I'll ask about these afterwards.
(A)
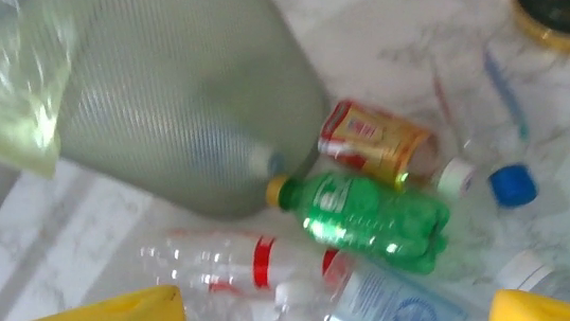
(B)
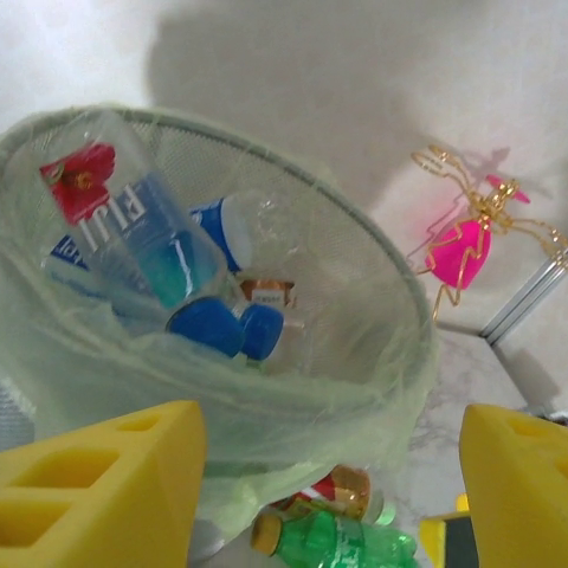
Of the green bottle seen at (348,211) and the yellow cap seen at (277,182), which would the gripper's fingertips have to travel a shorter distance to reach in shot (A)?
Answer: the green bottle
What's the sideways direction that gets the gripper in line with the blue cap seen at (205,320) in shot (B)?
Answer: left
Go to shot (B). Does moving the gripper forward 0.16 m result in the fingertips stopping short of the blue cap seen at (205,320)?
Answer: nope
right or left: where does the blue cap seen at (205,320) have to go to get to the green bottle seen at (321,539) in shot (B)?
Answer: right
